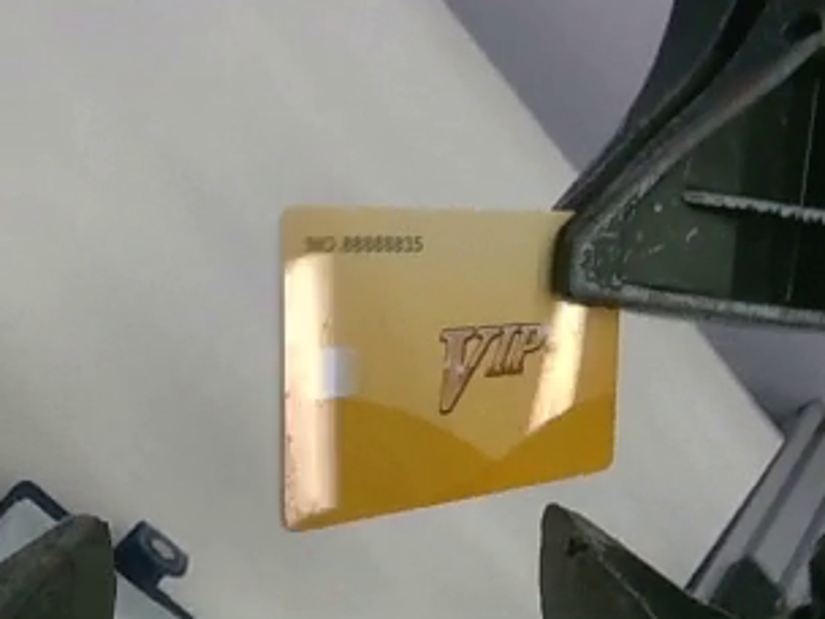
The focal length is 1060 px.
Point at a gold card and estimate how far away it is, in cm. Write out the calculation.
Location: (443, 384)
Edges: (450, 210), (450, 500)
Apparent size = 500 - 210 = 290 px
Actual size ≈ 5.2 cm
Depth = focal length · actual size / apparent size = 1060 · 5.2 / 290 = 19.0 cm
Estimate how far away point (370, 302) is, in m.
0.180
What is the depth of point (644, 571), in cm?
11.8
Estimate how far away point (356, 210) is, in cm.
17.6
